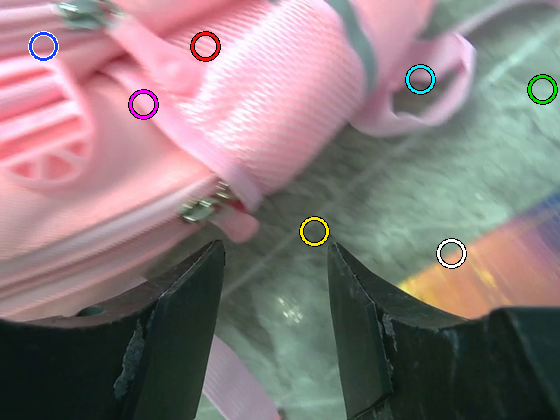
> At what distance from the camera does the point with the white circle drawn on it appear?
about 18.5 centimeters
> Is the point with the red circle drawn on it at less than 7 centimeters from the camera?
no
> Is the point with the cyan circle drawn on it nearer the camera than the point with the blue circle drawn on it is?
no
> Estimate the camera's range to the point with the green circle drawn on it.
about 18.6 centimeters
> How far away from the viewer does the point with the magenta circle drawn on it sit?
about 11.8 centimeters
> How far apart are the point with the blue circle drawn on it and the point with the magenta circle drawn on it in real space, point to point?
about 3.3 centimeters
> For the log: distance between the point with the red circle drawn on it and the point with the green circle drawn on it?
about 18.0 centimeters
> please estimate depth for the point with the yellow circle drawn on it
about 21.2 centimeters
